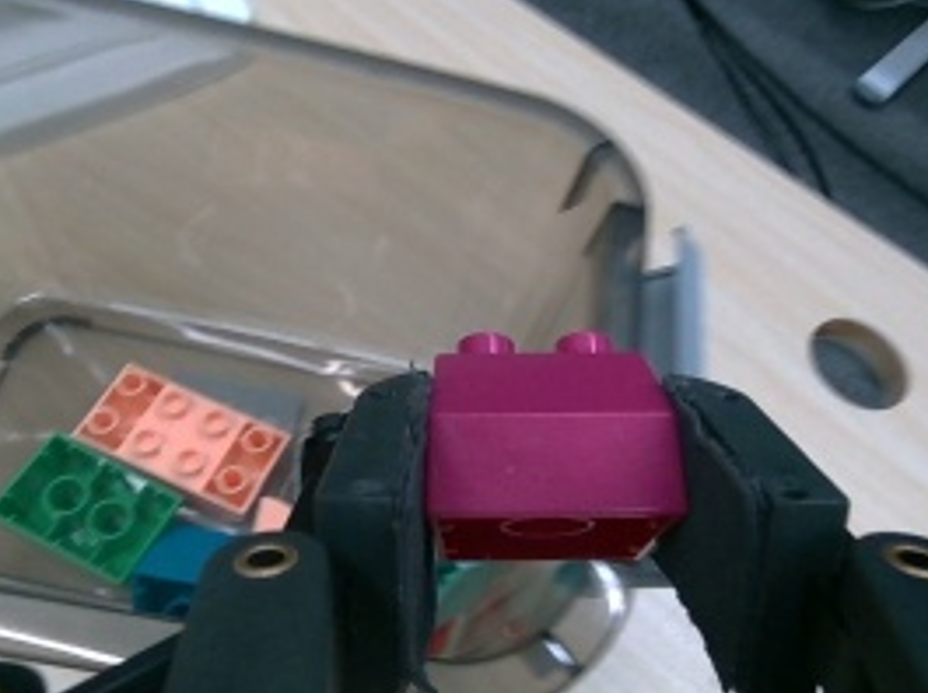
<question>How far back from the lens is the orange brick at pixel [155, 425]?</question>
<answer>I'd estimate 0.257m.</answer>
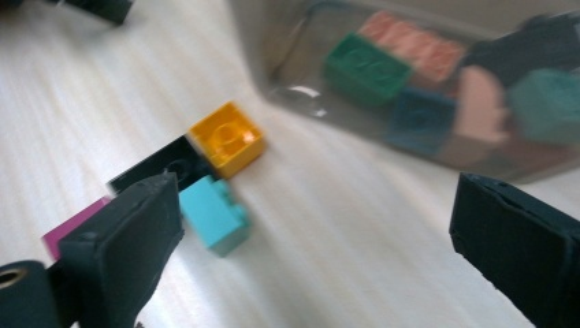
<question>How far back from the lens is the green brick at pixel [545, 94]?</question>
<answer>I'd estimate 0.148m.</answer>
